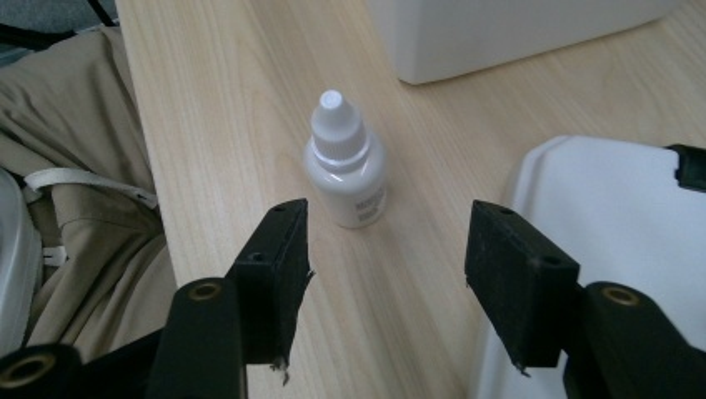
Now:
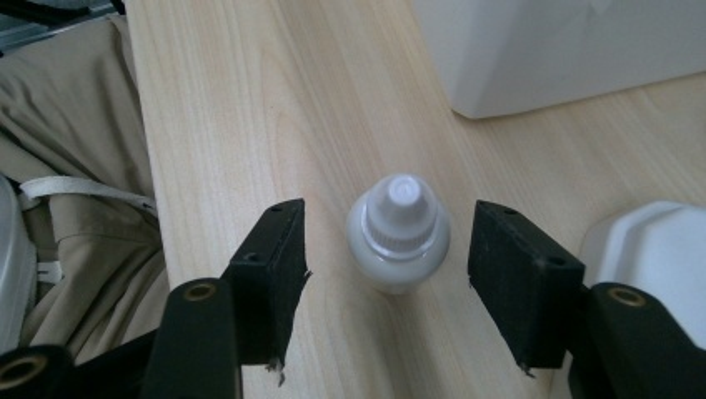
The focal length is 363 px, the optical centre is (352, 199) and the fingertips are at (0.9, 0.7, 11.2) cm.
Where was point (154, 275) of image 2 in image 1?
[150, 258]
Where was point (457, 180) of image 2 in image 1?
[404, 135]
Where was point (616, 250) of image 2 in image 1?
[526, 178]
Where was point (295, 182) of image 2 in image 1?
[270, 146]
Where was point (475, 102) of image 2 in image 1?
[413, 67]
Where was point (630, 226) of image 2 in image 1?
[536, 157]
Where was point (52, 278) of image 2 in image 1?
[56, 261]
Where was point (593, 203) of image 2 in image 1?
[516, 146]
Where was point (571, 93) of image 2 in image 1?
[493, 58]
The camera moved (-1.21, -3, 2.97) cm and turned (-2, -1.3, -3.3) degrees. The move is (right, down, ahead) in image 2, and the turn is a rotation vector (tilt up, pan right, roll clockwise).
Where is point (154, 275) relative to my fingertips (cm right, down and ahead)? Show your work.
Same point in image 1: (150, 258)
Lens distortion: small
Corrected for the turn = (150, 258) rotated by (2, 1.3, 3.3) degrees = (159, 233)
Shift in y = 233 - 275 = -42 px
Pixels from centre = 233 - 199 = 34 px
Depth = (focal length * move down - pixels from centre * move ahead) / shift = (363 * (-3) - 34 * 2.97) / (-42) = (-1089 - 100.98) / (-42) = -1189.98 / (-42) = 28.3 cm
Right of the camera: about -15.6 cm
Down from the camera: about 6.0 cm
From the fingertips = (right, down, depth) - fingertips = (-15.6, 6.0, 28.3) - (0.9, 0.7, 11.2) = (-16.5, 5.3, 17.1) cm
Between the fingers? no
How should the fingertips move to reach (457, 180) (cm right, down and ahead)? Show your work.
Same point in image 1: (404, 135)
Lens distortion: small
Corrected for the turn = (404, 135) rotated by (2, 1.3, 3.3) degrees = (417, 125)
Shift in y = 125 - 180 = -55 px
Pixels from centre = 125 - 199 = -74 px
Depth = (focal length * move down - pixels from centre * move ahead) / shift = (363 * (-3) - (-74) * 2.97) / (-55) = (-1089 - (-219.78)) / (-55) = -869.22 / (-55) = 15.8 cm
Right of the camera = (x - centre x) * depth / focal length = (457 - 352) * 15.8 / 363 = 4.6 cm
Down from the camera = (y - centre y) * depth / focal length = (180 - 199) * 15.8 / 363 = -0.8 cm
From the fingertips = (right, down, depth) - fingertips = (4.6, -0.8, 15.8) - (0.9, 0.7, 11.2) = (3.7, -1.5, 4.6) cm
Between the fingers? no
